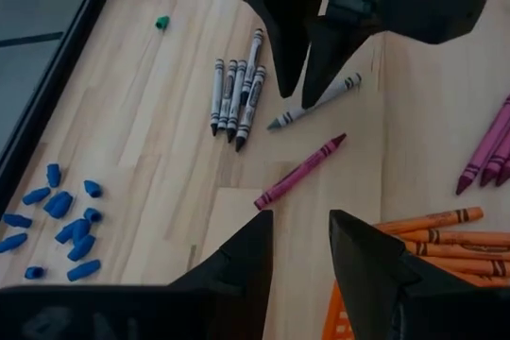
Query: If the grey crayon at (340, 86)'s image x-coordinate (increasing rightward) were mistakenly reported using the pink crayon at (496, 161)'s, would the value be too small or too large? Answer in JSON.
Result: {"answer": "too large"}
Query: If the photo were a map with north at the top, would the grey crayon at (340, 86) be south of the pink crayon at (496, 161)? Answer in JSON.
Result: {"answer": "no"}
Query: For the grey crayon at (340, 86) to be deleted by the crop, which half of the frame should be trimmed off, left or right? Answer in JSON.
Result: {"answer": "right"}
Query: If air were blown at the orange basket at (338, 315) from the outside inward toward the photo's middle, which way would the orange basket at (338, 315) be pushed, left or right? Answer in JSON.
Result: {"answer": "left"}
